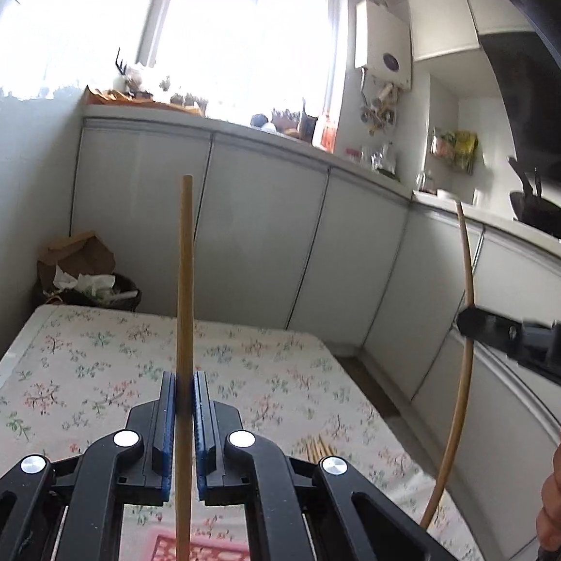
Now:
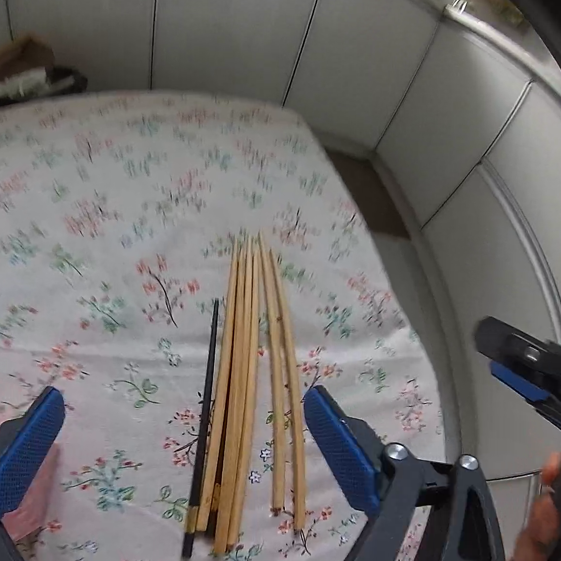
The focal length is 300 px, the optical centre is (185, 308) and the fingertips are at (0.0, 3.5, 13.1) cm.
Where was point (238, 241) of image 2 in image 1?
[309, 443]
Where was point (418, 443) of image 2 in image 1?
[446, 533]
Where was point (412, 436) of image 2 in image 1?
[443, 530]
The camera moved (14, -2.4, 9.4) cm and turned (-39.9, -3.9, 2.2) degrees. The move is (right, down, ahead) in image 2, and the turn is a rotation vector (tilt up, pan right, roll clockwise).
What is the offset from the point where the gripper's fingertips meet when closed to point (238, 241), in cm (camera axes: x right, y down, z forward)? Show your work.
Same point in image 1: (309, 443)
Lens distortion: too large to triangulate
Depth ≈ 27.1 cm
Right of the camera ≈ 4.9 cm
Down from the camera ≈ -6.2 cm
Offset = (right, down, depth) - fingertips = (4.9, -6.2, 27.1) - (0.0, 3.5, 13.1) = (4.9, -9.7, 14.0) cm
Between the fingers? no
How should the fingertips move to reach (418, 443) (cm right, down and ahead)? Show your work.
Same point in image 1: (446, 533)
Lens distortion: too large to triangulate
Depth ≈ 19.5 cm
Right of the camera ≈ 21.9 cm
Down from the camera ≈ 12.7 cm
Offset = (right, down, depth) - fingertips = (21.9, 12.7, 19.5) - (0.0, 3.5, 13.1) = (21.9, 9.2, 6.4) cm
Between the fingers? no
